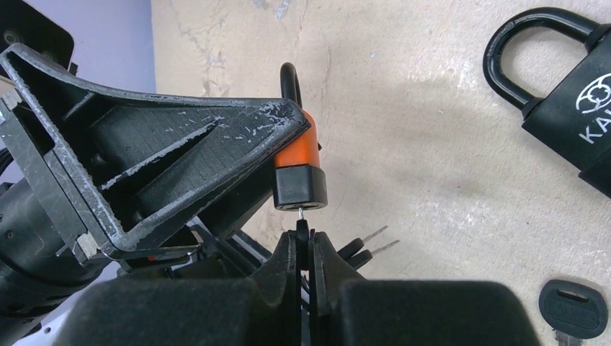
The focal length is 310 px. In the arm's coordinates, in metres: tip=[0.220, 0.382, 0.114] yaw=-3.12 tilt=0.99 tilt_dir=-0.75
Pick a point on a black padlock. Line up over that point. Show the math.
Black padlock: pixel (576, 122)
Spot straight below the gripper: (415, 197)
Gap right in the picture ≈ 0.083 m
Gap up in the picture ≈ 0.052 m
Picture right, in the arm's axes = (cos(yaw), sin(yaw)) = (cos(-3.12), sin(-3.12)) = (-1.000, -0.022)
Picture up, in the arm's axes = (-sin(yaw), cos(yaw)) = (0.022, -1.000)
Move = gap right × picture right + gap up × picture up = 0.083 × (-1.000, -0.022) + 0.052 × (0.022, -1.000) = (-0.082, -0.054) m
New position = tip + move = (0.220, 0.382) + (-0.082, -0.054) = (0.138, 0.328) m
Distance to move = √((-0.082)² + (-0.054)²) = 0.098 m
Lined up to begin with (within 0.02 m)? 0.098 ≥ 0.02, so no
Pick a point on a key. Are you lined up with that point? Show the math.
Key: pixel (303, 225)
Spot straight below the gripper: (415, 197)
Gap right in the picture ≈ 0.007 m (measured in the arm's xy plane; from this camera angle, the point appears left of the landing spot)
Gap up in the picture ≈ 0.008 m (measured in the arm's xy plane; from this camera angle, the point appears below the landing spot)
Picture right, in the arm's axes = (cos(yaw), sin(yaw)) = (cos(-3.12), sin(-3.12)) = (-1.000, -0.022)
Picture up, in the arm's axes = (-sin(yaw), cos(yaw)) = (0.022, -1.000)
Move = gap right × picture right + gap up × picture up = 0.007 × (-1.000, -0.022) + 0.008 × (0.022, -1.000) = (-0.007, -0.008) m
New position = tip + move = (0.220, 0.382) + (-0.007, -0.008) = (0.213, 0.374) m
Distance to move = √((-0.007)² + (-0.008)²) = 0.011 m
Lined up (within 0.02 m)? 0.011 < 0.02, so yes
